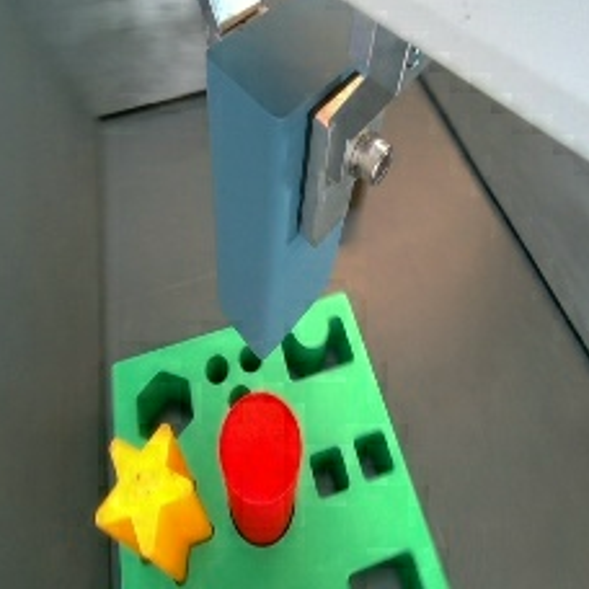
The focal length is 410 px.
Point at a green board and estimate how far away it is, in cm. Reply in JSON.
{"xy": [357, 520], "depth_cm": 31.0}
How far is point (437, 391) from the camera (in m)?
0.407
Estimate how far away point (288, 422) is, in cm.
24.5
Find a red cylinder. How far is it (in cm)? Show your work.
Pixel: (259, 437)
Opposite edges: (223, 468), (298, 468)
Apparent size = 298 - 223 = 75 px
Actual size: about 4.3 cm
Depth = focal length * actual size / apparent size = 410 * 4.3 / 75 = 23.5 cm
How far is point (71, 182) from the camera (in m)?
0.496
